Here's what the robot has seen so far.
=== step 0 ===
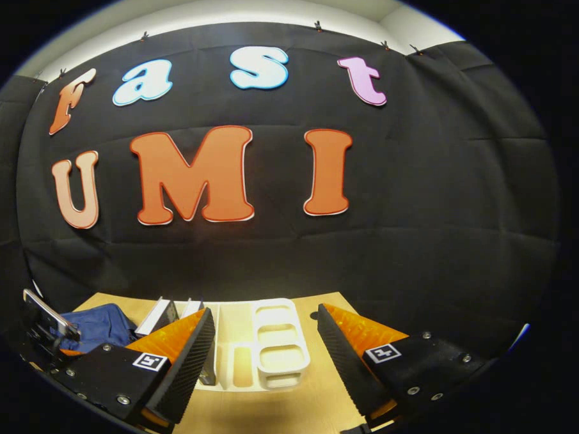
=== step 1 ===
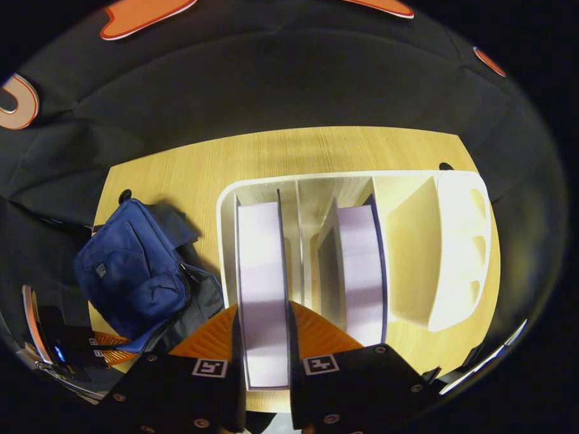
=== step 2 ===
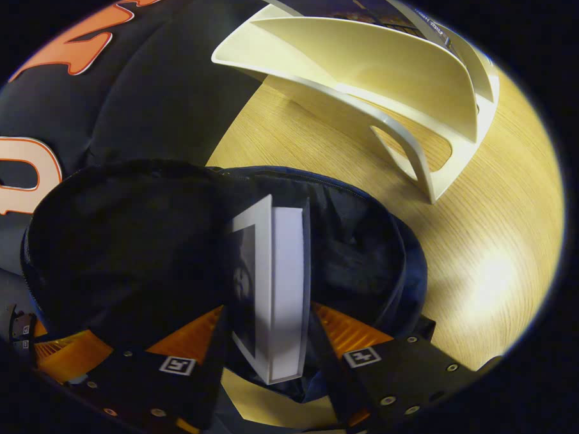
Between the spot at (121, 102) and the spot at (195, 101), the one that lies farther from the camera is the spot at (195, 101).
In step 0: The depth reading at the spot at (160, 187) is 20.3 inches.
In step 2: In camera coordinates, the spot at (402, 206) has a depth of 7.6 inches.
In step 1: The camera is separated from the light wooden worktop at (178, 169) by 18.1 inches.
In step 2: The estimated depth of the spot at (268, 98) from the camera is 14.7 inches.
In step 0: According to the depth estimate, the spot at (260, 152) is 23.1 inches from the camera.
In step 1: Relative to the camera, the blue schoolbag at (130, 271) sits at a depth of 10.6 inches.
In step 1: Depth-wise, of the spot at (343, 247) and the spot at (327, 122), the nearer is the spot at (343, 247).
